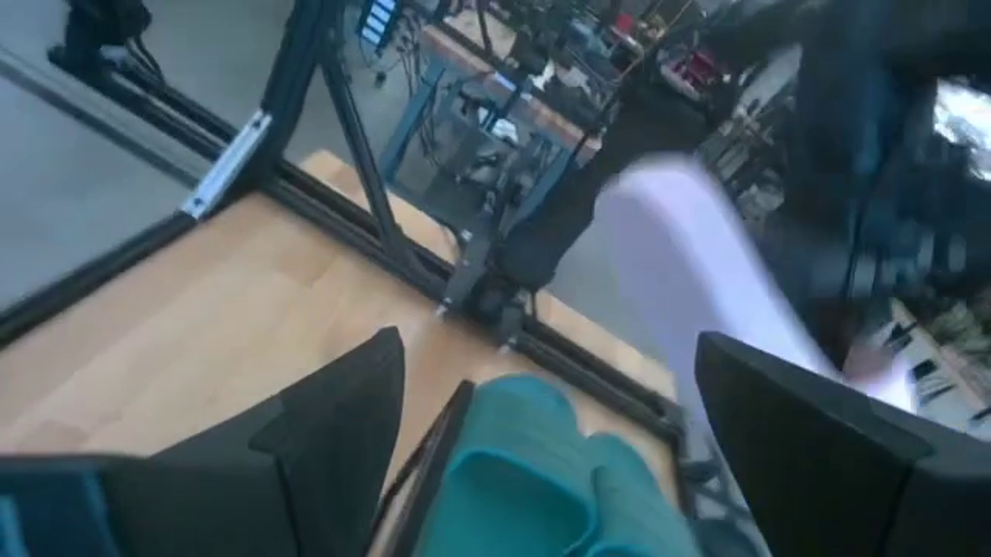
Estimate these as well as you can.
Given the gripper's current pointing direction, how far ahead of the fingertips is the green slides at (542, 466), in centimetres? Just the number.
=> 15.2
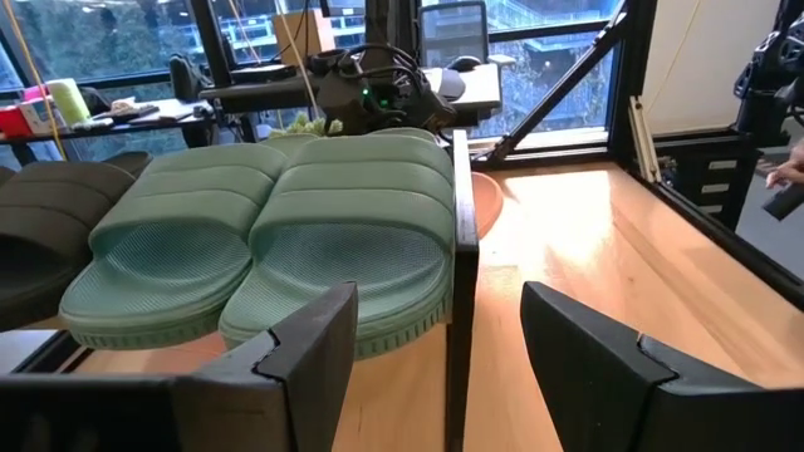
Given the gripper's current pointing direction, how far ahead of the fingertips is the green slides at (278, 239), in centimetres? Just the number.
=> 9.4
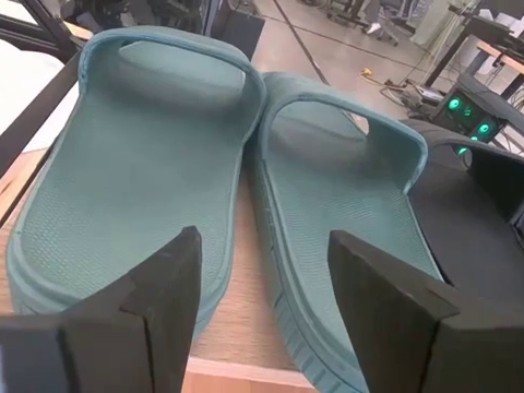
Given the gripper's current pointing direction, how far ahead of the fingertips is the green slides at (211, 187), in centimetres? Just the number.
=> 7.2
